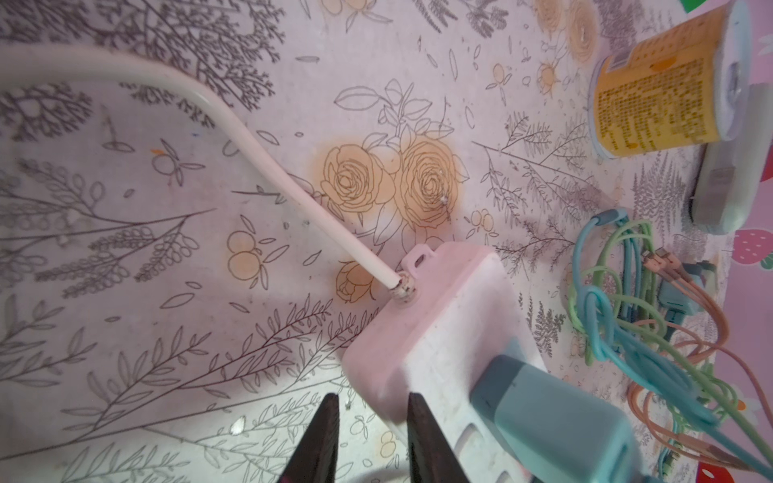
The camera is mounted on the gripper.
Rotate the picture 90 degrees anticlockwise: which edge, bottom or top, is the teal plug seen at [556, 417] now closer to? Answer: top
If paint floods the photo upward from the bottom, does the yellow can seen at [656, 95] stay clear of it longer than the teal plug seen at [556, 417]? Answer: yes
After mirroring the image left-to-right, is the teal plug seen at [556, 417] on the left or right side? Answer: left
